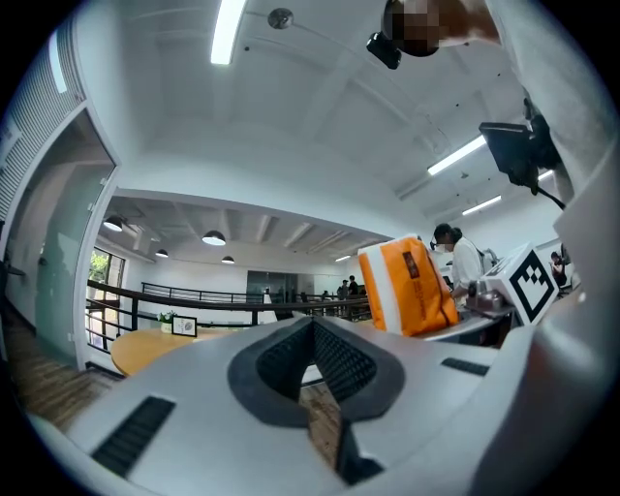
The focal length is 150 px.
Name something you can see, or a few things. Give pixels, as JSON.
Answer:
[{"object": "packet", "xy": [408, 288]}]

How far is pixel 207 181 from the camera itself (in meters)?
1.394

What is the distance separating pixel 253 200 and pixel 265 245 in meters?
4.847

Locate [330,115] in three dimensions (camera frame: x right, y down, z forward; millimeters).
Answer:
(333, -2028, 1792)

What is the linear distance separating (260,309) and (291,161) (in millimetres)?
2051

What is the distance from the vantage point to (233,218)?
414.5 centimetres

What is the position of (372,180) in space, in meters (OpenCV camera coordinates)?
(1.347, -1.413, 2.814)

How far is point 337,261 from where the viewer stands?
21.543 ft

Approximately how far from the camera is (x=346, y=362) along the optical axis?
0.065 m

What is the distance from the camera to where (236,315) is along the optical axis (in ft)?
16.576

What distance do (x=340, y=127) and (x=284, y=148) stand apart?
0.992 metres

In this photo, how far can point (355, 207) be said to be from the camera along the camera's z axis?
7.548 ft

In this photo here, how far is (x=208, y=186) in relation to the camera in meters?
1.381

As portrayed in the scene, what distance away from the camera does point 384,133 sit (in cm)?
196.0

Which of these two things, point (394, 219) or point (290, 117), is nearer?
point (290, 117)

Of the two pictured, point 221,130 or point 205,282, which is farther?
point 205,282

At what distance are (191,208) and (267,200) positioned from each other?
10.754 feet

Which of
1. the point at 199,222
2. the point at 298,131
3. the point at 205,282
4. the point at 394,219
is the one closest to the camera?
the point at 298,131
